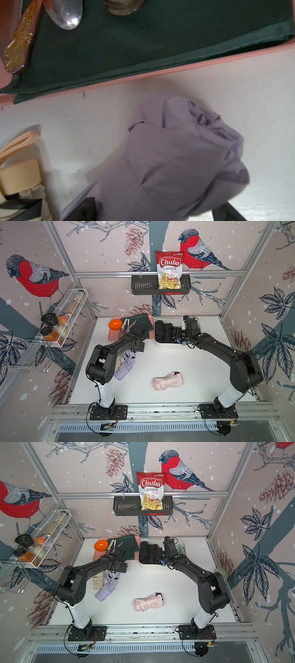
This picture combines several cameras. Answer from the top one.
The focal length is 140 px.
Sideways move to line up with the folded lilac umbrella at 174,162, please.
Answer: right by 1.0 cm
